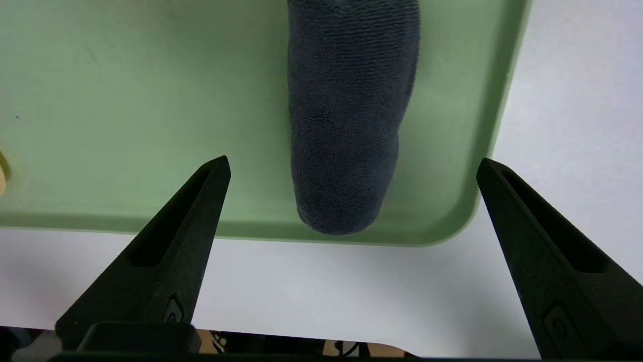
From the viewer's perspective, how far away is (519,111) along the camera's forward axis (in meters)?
0.173

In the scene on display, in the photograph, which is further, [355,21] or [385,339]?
[385,339]

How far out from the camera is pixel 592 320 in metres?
0.064

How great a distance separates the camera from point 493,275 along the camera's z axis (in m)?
0.237

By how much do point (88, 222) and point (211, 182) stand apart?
0.705 feet

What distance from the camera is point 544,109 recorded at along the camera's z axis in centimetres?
17.1

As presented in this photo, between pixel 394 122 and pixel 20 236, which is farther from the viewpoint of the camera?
pixel 20 236

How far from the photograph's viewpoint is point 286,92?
182 millimetres

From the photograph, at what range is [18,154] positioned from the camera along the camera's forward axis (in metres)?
0.227

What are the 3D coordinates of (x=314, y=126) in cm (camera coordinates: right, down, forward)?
(-0.4, -2.5, 14.3)

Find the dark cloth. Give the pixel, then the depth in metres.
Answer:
(351, 115), 0.137 metres

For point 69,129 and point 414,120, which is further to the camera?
point 69,129

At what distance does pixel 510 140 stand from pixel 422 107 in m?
0.054

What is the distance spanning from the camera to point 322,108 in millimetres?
137

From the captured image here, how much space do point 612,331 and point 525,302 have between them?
0.092ft

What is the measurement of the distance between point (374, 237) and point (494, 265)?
89mm

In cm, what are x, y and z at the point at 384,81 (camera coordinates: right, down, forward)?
(2.4, -4.2, 13.3)

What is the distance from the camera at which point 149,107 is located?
196 mm
